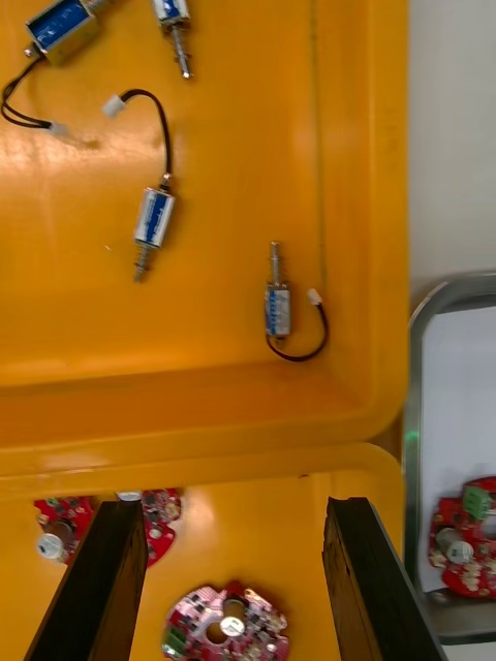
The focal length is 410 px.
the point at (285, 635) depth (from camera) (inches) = 11.5
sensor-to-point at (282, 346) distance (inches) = 9.6
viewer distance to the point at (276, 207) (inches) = 8.9
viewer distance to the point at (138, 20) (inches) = 7.9
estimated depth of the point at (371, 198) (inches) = 6.4
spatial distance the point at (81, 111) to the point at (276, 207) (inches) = 4.5
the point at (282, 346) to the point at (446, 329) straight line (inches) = 4.0
